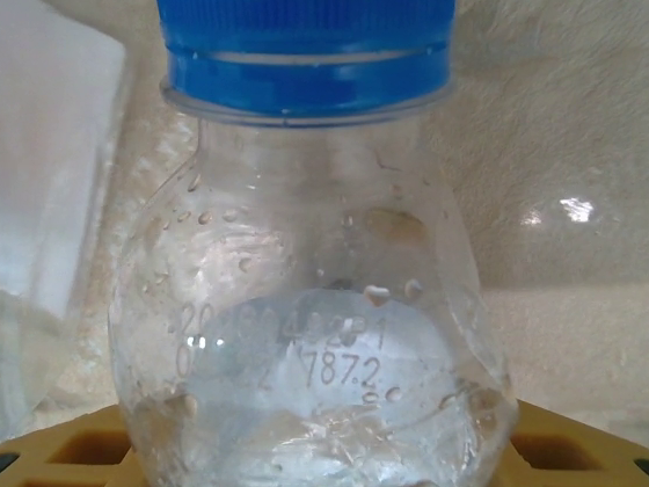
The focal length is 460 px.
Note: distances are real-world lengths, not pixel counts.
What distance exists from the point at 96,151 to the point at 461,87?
0.283ft

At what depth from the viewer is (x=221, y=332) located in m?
0.067

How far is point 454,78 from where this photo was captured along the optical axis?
89mm

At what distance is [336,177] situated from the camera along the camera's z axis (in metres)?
0.091

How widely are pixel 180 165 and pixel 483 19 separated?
7.3 cm

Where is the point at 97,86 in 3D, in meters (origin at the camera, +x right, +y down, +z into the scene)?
(-0.051, -0.035, 0.102)

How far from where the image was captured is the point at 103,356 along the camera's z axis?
152mm

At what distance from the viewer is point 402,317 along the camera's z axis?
6.7cm

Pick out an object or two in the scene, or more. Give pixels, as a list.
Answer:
- clear blue-capped bottle (314, 348)

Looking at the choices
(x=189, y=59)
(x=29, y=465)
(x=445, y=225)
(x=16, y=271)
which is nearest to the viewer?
(x=29, y=465)

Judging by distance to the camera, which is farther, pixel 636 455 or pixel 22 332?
pixel 22 332

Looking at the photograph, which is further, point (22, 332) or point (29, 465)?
point (22, 332)

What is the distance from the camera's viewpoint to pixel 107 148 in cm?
11.0

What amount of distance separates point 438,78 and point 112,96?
72 millimetres

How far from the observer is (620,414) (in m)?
0.124

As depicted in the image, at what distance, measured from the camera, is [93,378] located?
160 millimetres

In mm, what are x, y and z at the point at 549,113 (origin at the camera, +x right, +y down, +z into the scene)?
(44, -26, 89)

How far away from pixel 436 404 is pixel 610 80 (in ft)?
0.226
